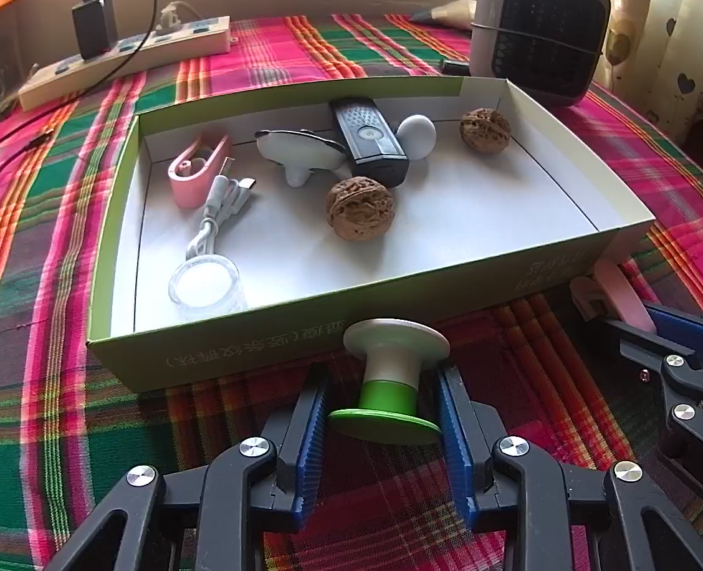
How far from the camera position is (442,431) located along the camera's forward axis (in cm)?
9.8

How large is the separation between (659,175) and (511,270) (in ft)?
0.819

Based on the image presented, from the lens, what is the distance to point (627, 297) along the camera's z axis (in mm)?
129

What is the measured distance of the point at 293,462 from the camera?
0.248 feet

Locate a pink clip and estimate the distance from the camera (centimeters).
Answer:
(197,164), 18.0 centimeters

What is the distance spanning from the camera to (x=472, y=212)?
0.601 ft

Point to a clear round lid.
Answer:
(202, 283)

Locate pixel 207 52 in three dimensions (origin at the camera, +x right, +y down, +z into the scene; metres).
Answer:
(-0.149, -0.230, 0.313)

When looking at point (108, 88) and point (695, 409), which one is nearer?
point (695, 409)

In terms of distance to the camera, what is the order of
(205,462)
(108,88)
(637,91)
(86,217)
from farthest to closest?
1. (637,91)
2. (108,88)
3. (86,217)
4. (205,462)

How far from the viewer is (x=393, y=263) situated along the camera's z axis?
0.527 feet

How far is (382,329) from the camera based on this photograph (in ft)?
0.357

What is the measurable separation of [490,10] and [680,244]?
223 millimetres

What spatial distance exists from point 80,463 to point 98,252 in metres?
0.076

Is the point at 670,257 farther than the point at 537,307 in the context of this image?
Yes

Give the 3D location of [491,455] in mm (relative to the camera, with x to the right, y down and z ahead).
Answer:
(30, 38, 75)

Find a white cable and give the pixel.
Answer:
(219, 214)

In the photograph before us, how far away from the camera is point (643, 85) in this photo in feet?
1.931

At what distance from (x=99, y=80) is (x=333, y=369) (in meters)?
0.381

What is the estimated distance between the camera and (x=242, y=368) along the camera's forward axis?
12.5cm
